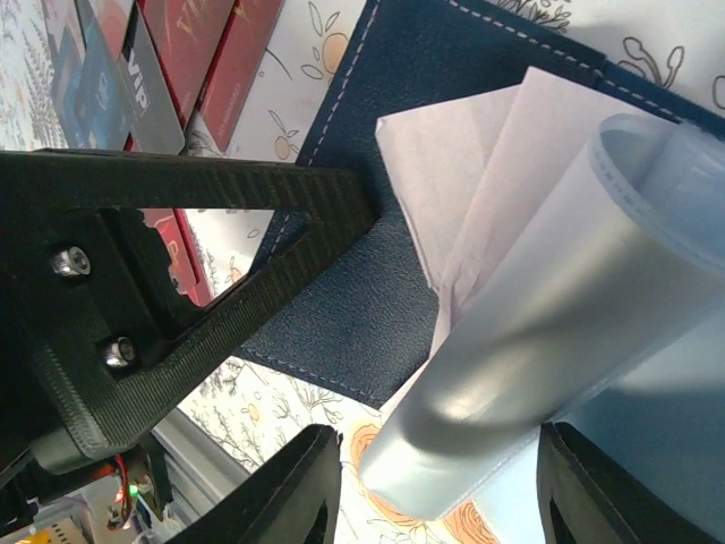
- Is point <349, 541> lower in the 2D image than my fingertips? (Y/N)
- Y
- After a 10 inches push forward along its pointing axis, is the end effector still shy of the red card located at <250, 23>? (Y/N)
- N
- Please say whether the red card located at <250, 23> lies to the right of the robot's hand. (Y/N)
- N
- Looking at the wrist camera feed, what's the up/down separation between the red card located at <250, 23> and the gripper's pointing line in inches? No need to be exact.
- up: 3 inches
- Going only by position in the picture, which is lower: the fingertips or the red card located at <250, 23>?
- the fingertips
